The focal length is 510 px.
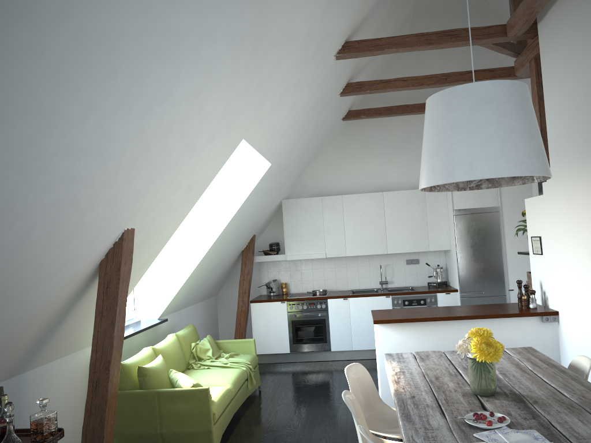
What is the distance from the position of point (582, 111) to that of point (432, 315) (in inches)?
86.3

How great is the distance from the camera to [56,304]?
3168 mm

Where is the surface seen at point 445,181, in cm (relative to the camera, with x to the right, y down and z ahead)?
(77, -20, 264)

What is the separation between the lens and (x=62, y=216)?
2555mm

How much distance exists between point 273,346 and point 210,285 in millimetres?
1250

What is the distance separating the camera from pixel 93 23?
6.14 feet

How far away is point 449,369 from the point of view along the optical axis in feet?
11.3

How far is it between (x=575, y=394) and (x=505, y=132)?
1.46m

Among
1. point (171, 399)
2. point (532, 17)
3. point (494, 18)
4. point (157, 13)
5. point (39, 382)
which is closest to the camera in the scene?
point (157, 13)

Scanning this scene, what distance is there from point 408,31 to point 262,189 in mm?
3615

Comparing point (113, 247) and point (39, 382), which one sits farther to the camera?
point (39, 382)

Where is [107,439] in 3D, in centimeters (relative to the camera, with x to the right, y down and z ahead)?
(-123, 142, 333)

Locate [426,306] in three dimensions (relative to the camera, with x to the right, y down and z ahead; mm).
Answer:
(1815, 1168, 7073)

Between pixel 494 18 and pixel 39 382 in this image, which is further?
pixel 494 18

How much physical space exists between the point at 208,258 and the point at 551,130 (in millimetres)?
3788

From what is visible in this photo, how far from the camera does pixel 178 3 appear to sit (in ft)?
7.36

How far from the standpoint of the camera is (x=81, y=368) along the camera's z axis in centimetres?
413

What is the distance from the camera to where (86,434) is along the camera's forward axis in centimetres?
329

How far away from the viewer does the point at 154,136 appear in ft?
9.37

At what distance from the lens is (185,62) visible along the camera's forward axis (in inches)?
103

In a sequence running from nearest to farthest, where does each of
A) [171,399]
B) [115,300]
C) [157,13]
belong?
[157,13], [115,300], [171,399]

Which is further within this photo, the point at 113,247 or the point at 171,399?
the point at 171,399

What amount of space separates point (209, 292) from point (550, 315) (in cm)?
454
